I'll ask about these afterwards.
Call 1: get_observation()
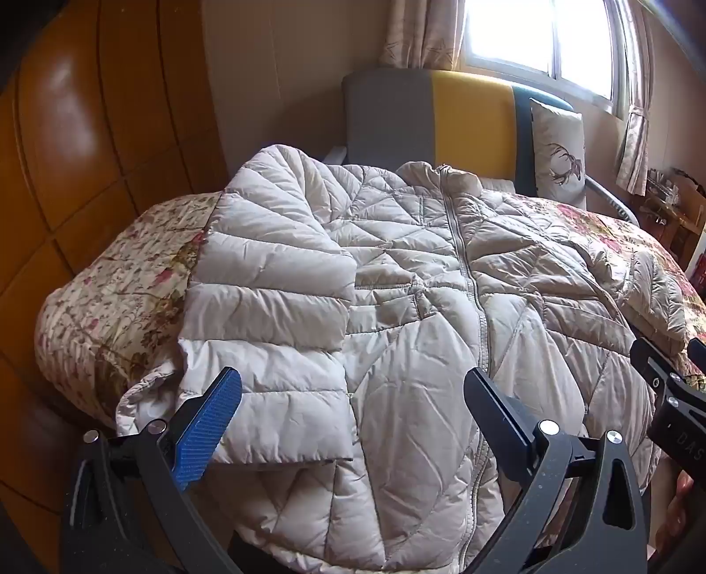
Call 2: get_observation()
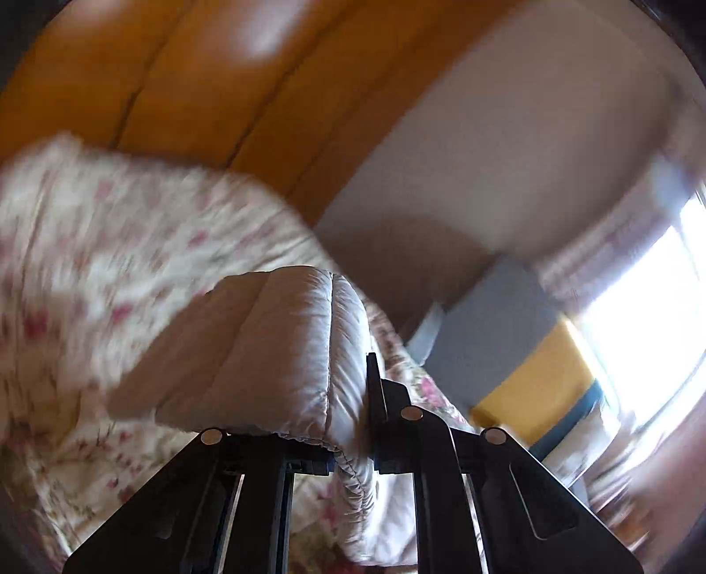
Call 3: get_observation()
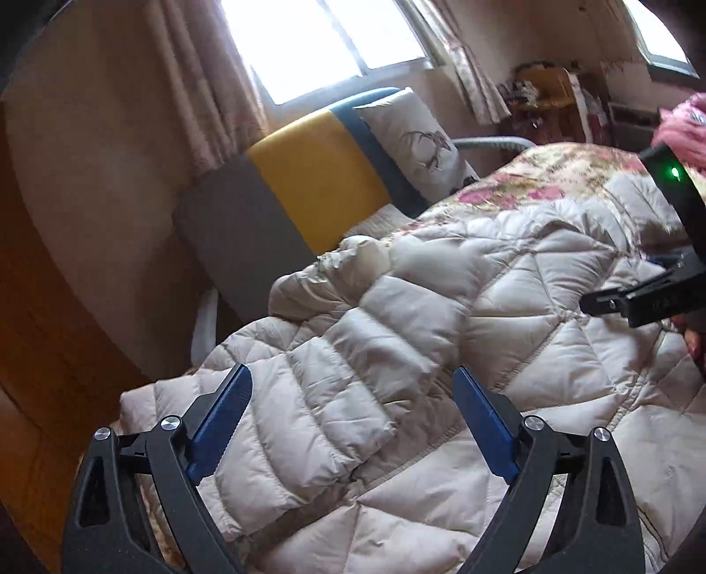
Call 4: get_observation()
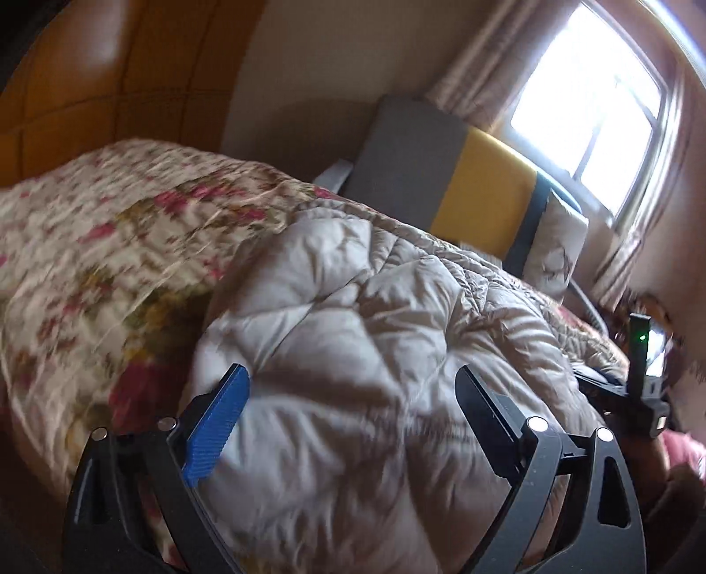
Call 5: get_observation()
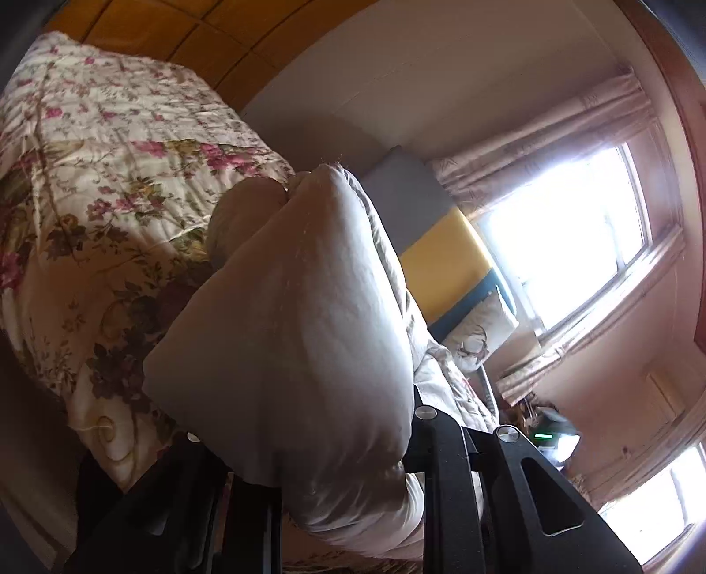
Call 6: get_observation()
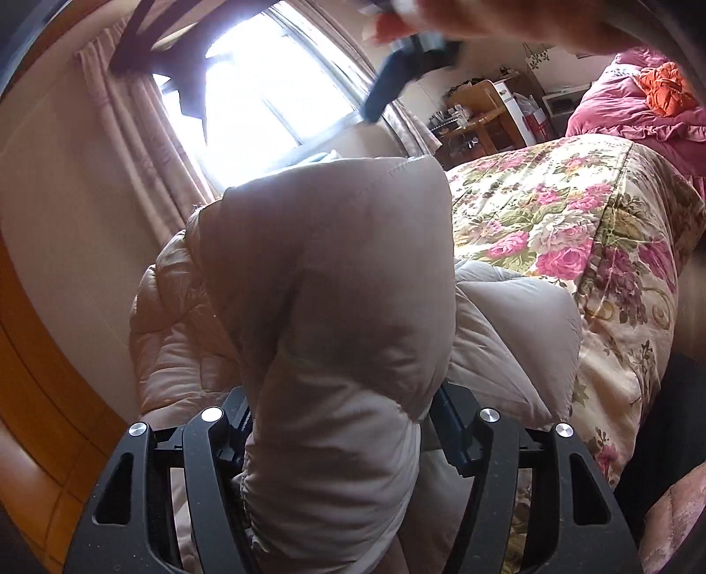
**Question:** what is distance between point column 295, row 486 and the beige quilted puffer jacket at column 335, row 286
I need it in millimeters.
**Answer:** 52 mm

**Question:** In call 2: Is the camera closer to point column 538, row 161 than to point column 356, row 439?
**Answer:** nope

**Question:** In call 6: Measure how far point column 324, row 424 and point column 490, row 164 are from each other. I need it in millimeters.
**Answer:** 623 mm

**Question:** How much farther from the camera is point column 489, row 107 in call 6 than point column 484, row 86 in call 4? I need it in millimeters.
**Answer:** 722 mm

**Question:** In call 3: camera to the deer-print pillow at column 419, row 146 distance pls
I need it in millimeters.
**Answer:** 903 mm

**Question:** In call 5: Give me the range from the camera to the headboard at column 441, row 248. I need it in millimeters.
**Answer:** 1202 mm

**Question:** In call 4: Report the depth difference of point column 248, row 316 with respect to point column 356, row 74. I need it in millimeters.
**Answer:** -838 mm

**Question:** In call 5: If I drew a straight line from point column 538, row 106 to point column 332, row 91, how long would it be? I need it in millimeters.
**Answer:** 1161 mm

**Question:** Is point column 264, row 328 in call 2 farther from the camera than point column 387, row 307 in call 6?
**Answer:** yep

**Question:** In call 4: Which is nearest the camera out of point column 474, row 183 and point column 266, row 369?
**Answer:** point column 266, row 369

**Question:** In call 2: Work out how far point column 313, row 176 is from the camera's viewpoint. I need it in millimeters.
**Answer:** 1144 mm

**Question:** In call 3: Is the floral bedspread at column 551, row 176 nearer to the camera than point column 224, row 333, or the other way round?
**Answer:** the floral bedspread at column 551, row 176

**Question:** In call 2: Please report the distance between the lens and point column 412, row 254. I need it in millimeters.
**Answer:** 1354 mm

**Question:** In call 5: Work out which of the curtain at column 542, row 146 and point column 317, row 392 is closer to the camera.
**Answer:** point column 317, row 392

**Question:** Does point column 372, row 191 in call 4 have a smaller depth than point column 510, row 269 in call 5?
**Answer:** yep

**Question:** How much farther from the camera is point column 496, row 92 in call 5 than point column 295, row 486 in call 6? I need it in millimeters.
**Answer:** 953 mm

